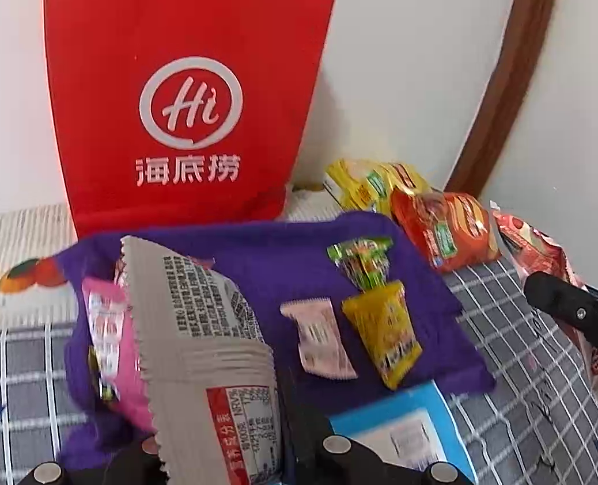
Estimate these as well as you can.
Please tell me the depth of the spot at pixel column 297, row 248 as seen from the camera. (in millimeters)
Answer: About 375 millimeters.
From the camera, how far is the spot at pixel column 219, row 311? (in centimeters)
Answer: Looks like 8 centimeters.
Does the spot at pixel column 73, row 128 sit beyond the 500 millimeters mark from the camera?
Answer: Nope
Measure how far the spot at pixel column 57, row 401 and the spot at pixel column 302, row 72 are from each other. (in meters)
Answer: Estimated: 0.33 meters.
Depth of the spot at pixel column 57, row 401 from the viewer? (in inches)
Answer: I'd estimate 8 inches.
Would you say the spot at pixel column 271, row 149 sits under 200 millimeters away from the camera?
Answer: Nope
